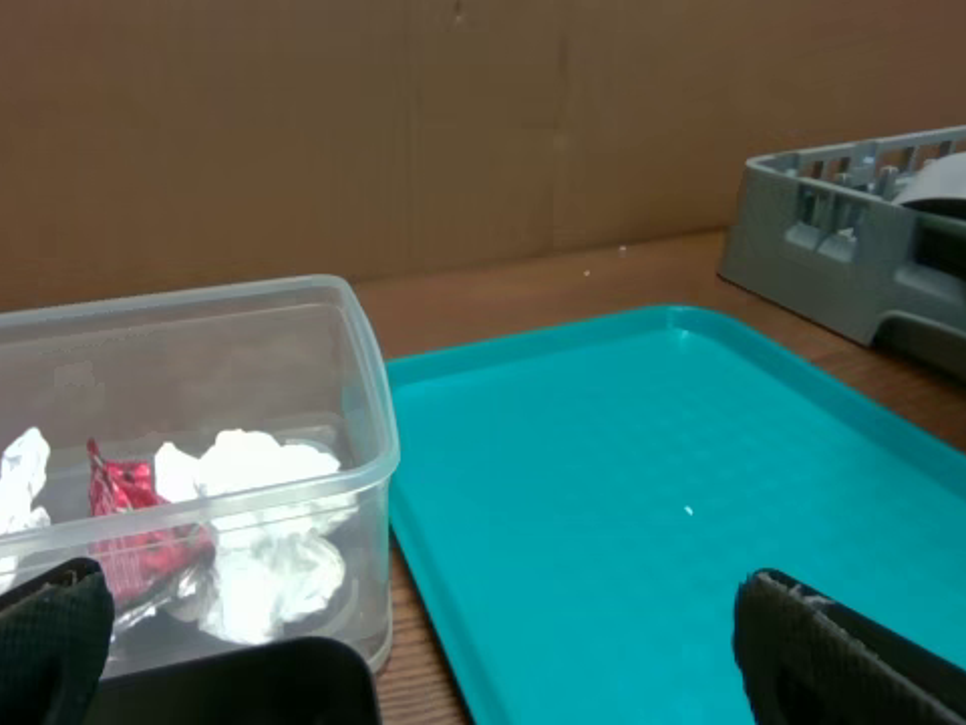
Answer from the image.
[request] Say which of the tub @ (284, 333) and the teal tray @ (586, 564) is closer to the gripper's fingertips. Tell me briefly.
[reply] It would be the teal tray.
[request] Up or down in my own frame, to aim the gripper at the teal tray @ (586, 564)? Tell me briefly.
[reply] Go down.
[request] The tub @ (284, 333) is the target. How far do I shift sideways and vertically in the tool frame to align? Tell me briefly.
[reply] Move 79 mm to the left and 74 mm down.
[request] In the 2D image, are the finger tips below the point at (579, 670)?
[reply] No.
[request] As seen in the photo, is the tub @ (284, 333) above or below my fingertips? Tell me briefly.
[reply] The tub @ (284, 333) appears above the fingertips in the photo.
